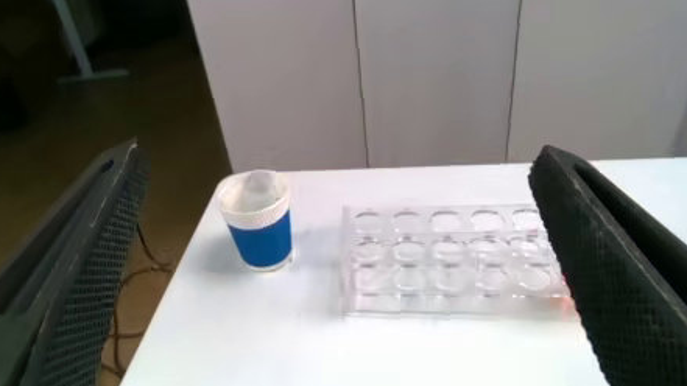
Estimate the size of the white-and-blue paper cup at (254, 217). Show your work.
Real size ≈ 10.7 cm
Edges: (252, 171), (258, 269)
Size in the image = √((258 - 252)² + (269 - 171)²) = 98 px
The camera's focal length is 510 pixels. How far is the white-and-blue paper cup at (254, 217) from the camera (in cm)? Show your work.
Depth = focal length × real size / size in the image = 510 × 10.7 / 98 = 55.7 cm
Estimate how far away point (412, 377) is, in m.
0.425
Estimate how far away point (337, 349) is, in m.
0.459
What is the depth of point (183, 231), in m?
1.887
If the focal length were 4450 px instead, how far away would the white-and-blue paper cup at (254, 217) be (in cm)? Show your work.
Depth = focal length × real size / size in the image = 4450 × 10.7 / 98 = 485.9 cm
